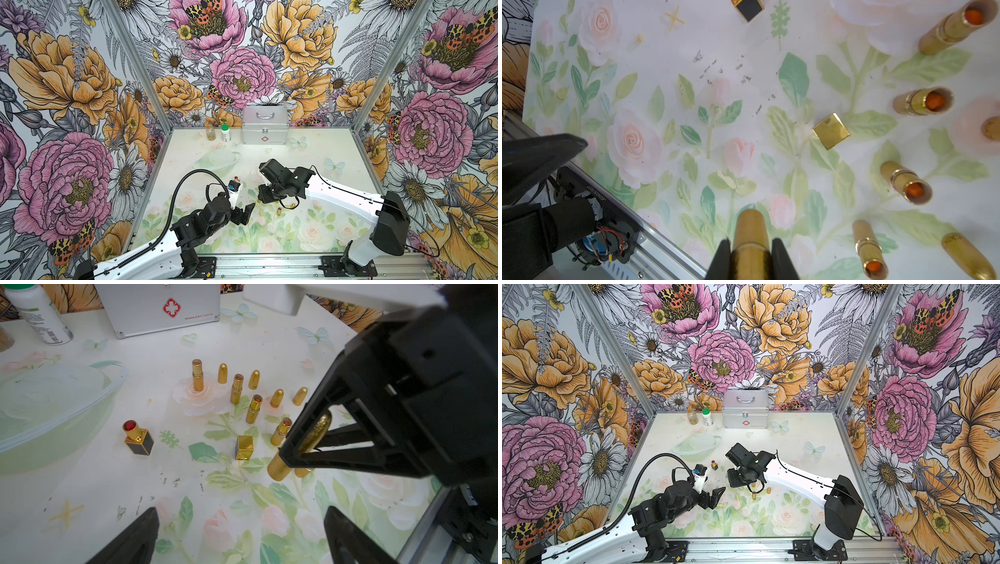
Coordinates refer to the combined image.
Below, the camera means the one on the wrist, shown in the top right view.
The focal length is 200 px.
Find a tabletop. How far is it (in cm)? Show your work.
Position in the image: (661, 48)
Edges: (526, 124), (982, 124)
Apparent span = 982 - 526 = 456 px
Physical span ~ 66.8 cm
Depth = focal length * physical span / apparent span = 200 * 66.8 / 456 = 29.3 cm
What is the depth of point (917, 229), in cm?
18.7
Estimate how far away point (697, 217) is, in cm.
27.2
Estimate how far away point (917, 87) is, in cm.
17.8
